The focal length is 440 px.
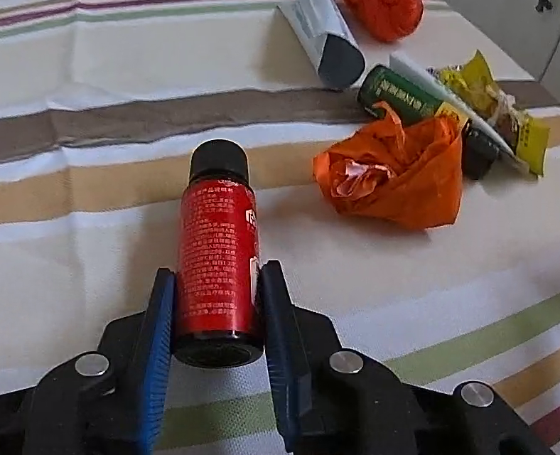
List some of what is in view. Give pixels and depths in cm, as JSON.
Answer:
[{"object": "red bottle", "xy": [217, 258], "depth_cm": 11.4}]

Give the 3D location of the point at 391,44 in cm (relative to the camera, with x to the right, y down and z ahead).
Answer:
(7.5, -11.4, 25.6)

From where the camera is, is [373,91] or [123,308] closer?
[123,308]

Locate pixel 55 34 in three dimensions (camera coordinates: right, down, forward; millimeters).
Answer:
(-135, -116, 221)

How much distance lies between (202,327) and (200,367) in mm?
27

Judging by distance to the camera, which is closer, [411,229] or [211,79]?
[411,229]

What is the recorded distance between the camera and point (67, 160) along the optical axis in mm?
163

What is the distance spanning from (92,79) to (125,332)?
0.16 meters

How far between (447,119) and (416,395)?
10.6 centimetres

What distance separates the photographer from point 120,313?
0.13 meters

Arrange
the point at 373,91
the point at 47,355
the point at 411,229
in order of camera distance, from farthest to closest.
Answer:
the point at 373,91 > the point at 411,229 > the point at 47,355

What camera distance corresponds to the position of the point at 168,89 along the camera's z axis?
0.20 m

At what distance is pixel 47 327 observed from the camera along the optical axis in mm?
121

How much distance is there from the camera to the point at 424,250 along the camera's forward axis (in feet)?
0.53

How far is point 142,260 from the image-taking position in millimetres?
142

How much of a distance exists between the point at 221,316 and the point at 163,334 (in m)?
0.02

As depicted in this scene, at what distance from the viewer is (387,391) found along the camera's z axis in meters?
0.07

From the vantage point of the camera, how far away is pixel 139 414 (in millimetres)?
70
